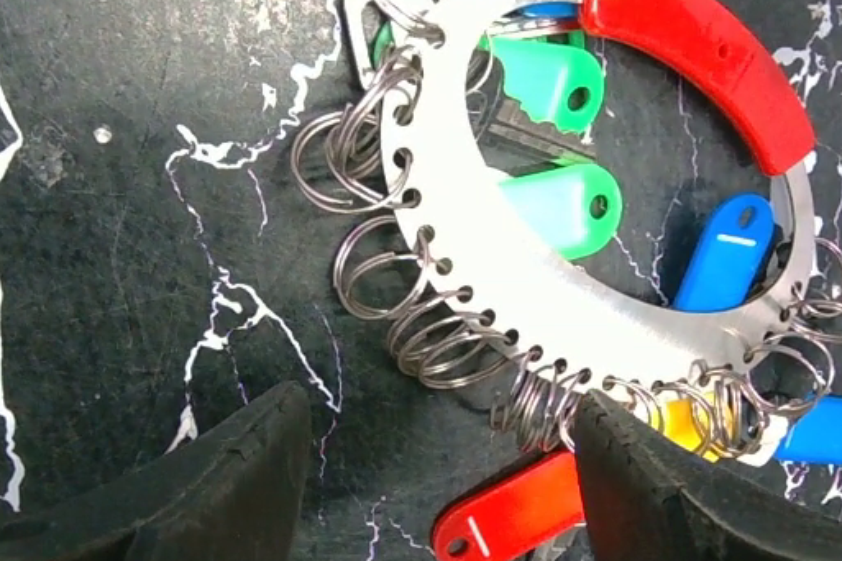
Is the blue-tagged key near (736,240) located left or right of the gripper in the camera view? right
Looking at this image, is the gripper to the left of the red segment near (649,10)? yes
